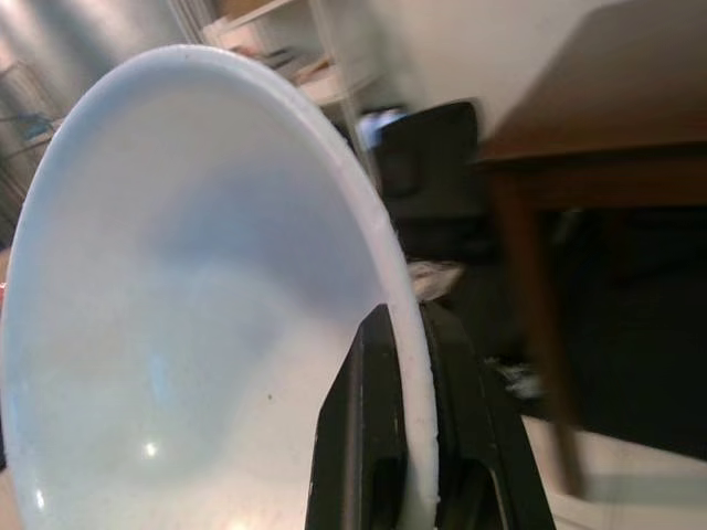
Is the spot at pixel (x=445, y=373) less than 40 millimetres out from the lens? (yes/no) no
Now determine: the spot at pixel (x=425, y=511) or the spot at pixel (x=111, y=215), which is farther from the camera? I'd go with the spot at pixel (x=111, y=215).
Camera-to-spot at pixel (x=307, y=232) range? [millimetres] A rough figure will do. It's 110 millimetres away.
Hey, which is nearer the camera, the spot at pixel (x=134, y=264) or the spot at pixel (x=639, y=469)? The spot at pixel (x=134, y=264) sits closer.
How far is the spot at pixel (x=639, y=469) from the spot at pixel (x=307, y=232)? [millimetres] A rough figure will do. The distance is about 948 millimetres.
From this vantage point, how far off is the spot at pixel (x=223, y=201)? [millimetres] A rough figure will do. Close to 129 millimetres.
what's the real distance the spot at pixel (x=223, y=201) to the spot at pixel (x=111, y=215)
[millimetres] A rough figure will do. Approximately 41 millimetres.
